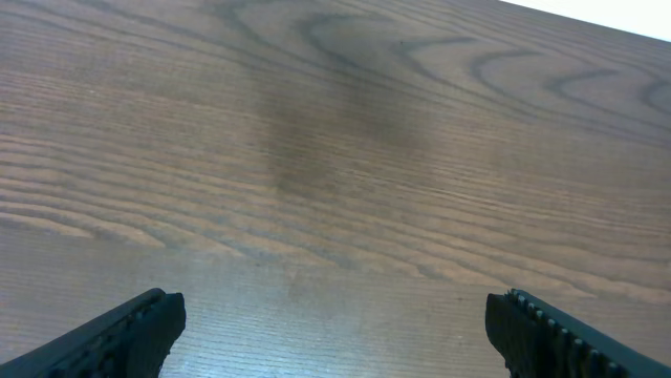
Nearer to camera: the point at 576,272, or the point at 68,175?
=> point at 68,175
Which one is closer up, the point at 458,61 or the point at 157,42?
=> point at 157,42
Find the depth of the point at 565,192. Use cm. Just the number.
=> 38.9
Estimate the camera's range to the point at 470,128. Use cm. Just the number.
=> 38.4
